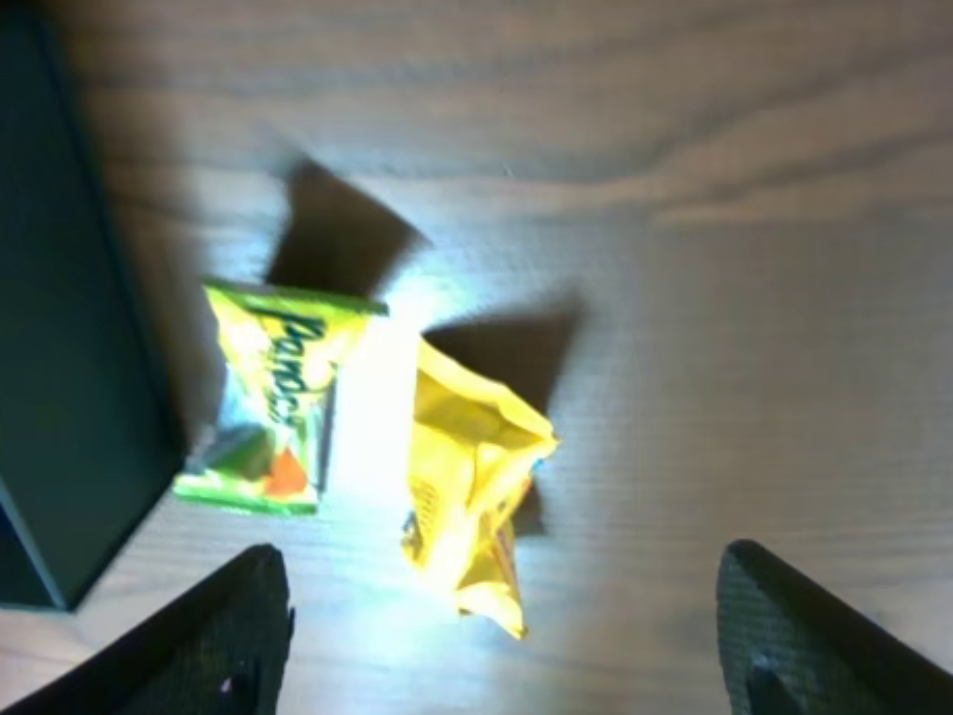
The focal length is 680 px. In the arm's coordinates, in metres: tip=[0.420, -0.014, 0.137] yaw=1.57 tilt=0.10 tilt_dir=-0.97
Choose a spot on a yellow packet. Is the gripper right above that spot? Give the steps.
Yellow packet: at (483, 436)
Where the gripper would land: (534, 244)
Error right in the picture ≈ -0.014 m
Error up in the picture ≈ -0.059 m
Picture right, in the arm's axes = (cos(yaw), sin(yaw)) = (cos(1.57), sin(1.57)) = (0.001, 1.000)
Picture up, in the arm's axes = (-sin(yaw), cos(yaw)) = (-1.000, 0.001)
Move = error right × picture right + error up × picture up = -0.014 × (0.001, 1.000) + (-0.059) × (-1.000, 0.001) = (0.059, -0.014) m
Target = tip + move = (0.420, -0.014) + (0.059, -0.014) = (0.479, -0.028) m
Length of the move = √(0.059² + (-0.014)²) = 0.061 m
Lined up (within 0.02 m)? 0.061 ≥ 0.02, so no
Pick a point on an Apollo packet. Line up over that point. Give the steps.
Apollo packet: at (289, 328)
Where the gripper would land: (534, 244)
Error right in the picture ≈ -0.075 m
Error up in the picture ≈ -0.019 m
Picture right, in the arm's axes = (cos(yaw), sin(yaw)) = (cos(1.57), sin(1.57)) = (0.001, 1.000)
Picture up, in the arm's axes = (-sin(yaw), cos(yaw)) = (-1.000, 0.001)
Move = error right × picture right + error up × picture up = -0.075 × (0.001, 1.000) + (-0.019) × (-1.000, 0.001) = (0.019, -0.075) m
Target = tip + move = (0.420, -0.014) + (0.019, -0.075) = (0.439, -0.089) m
Length of the move = √(0.019² + (-0.075)²) = 0.077 m
Already lined up (within 0.02 m)? 0.077 ≥ 0.02, so no
